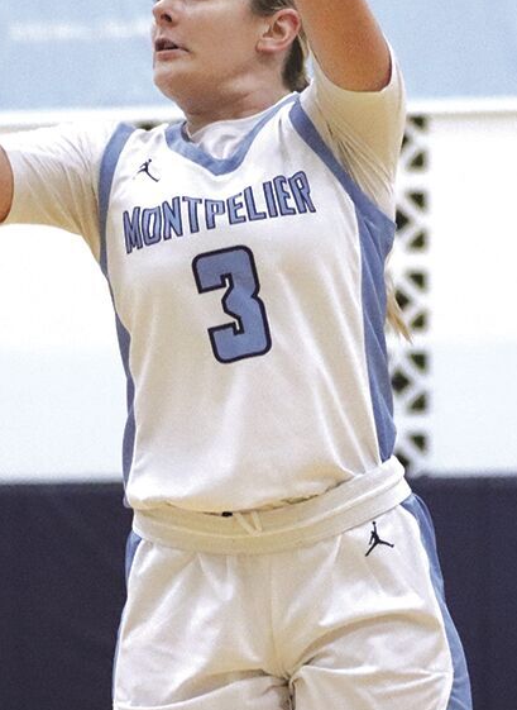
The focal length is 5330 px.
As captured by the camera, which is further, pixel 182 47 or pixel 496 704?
pixel 496 704

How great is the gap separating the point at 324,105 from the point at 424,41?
33.6 feet

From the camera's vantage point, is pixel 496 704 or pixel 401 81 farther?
pixel 496 704

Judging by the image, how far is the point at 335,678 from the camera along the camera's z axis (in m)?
6.58

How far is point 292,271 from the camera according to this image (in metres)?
6.65

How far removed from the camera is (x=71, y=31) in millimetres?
17502

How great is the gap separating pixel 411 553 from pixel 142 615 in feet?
1.17

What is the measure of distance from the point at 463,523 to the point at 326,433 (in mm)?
9814

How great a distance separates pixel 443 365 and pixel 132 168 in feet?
33.4

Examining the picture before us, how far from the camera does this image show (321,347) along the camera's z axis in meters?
6.68

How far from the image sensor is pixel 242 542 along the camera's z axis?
264 inches

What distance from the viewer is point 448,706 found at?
668 cm

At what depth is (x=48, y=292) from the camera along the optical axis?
57.8 feet

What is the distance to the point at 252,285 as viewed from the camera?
21.8 feet

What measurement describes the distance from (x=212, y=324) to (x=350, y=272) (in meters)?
0.21

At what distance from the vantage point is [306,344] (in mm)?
6639

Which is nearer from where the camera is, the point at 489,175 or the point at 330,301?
the point at 330,301

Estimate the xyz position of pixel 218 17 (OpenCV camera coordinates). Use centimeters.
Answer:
(-5, -44, 697)

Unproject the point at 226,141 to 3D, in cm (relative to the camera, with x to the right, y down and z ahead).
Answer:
(-4, -28, 697)

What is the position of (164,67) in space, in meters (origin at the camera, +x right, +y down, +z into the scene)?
(-0.12, -0.37, 6.96)

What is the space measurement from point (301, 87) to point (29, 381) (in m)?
10.1
